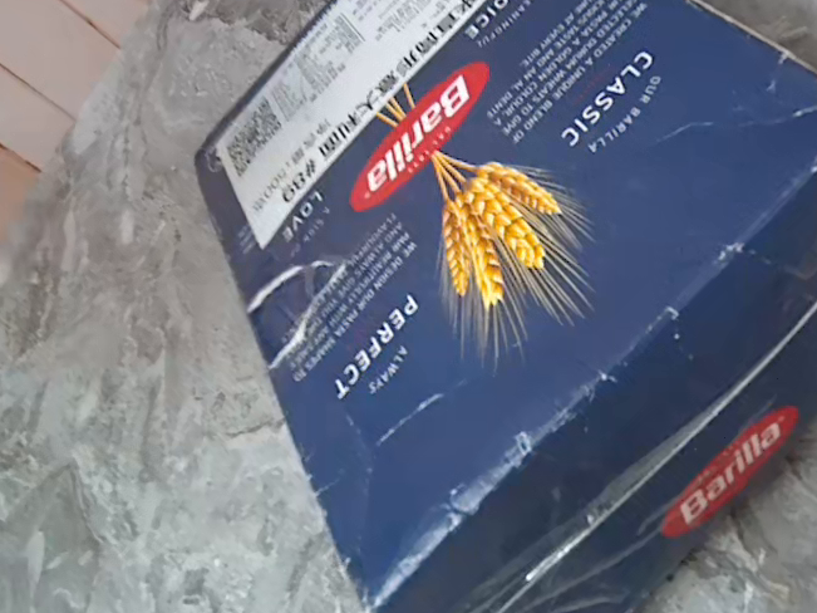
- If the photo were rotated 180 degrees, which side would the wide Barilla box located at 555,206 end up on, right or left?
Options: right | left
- left
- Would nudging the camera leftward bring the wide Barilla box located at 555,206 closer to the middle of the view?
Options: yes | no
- no
